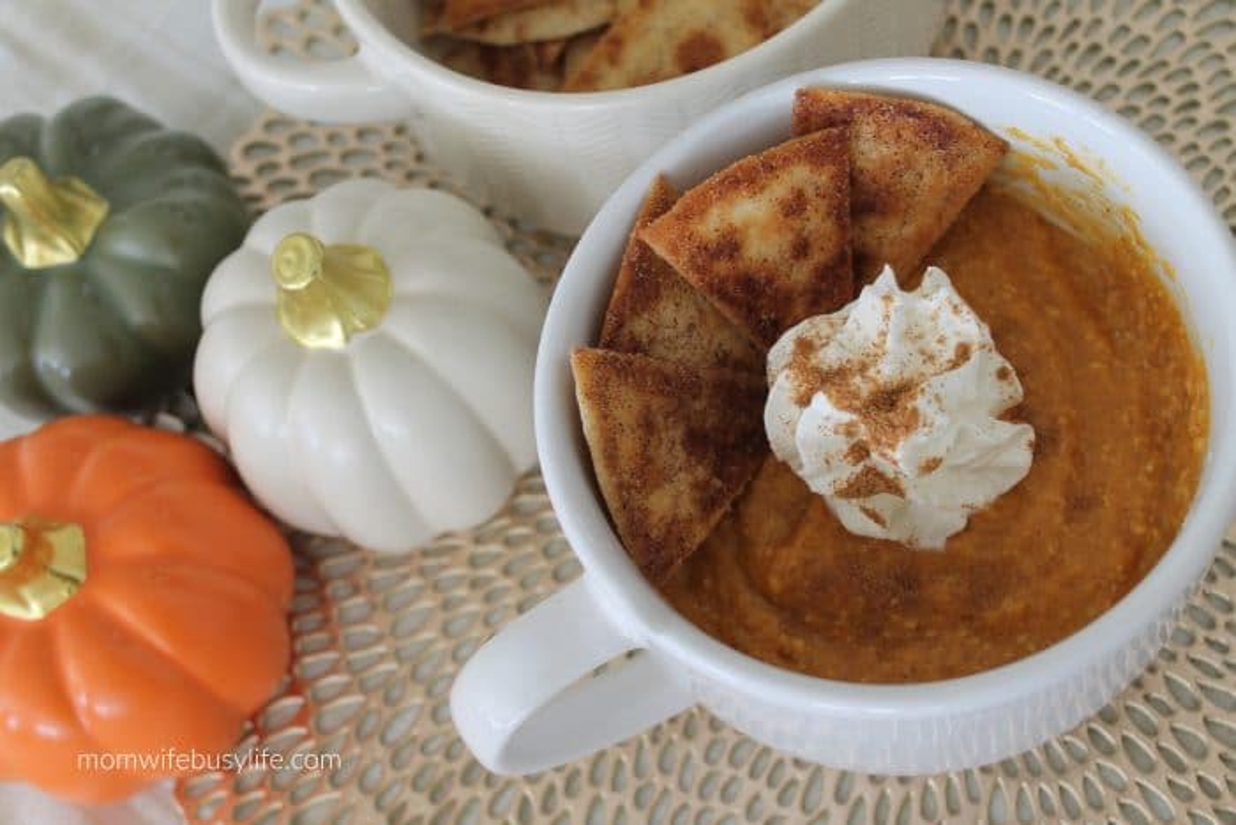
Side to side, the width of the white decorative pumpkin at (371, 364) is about 2.9 inches.
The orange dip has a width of 3.9 inches.
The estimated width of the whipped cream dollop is 1.8 inches.
